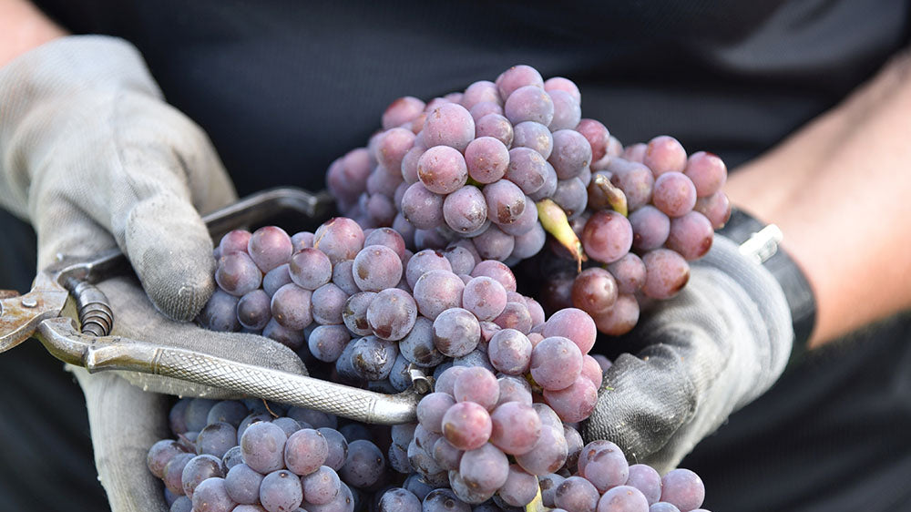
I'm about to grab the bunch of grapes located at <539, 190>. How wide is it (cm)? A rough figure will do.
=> 7 centimetres.
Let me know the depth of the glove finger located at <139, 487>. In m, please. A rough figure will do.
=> 0.40 metres.
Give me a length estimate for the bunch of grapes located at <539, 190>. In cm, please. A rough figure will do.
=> 11 centimetres.
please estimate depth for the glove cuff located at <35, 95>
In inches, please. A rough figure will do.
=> 19 inches.
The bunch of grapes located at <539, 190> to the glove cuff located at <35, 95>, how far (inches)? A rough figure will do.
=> 8 inches.
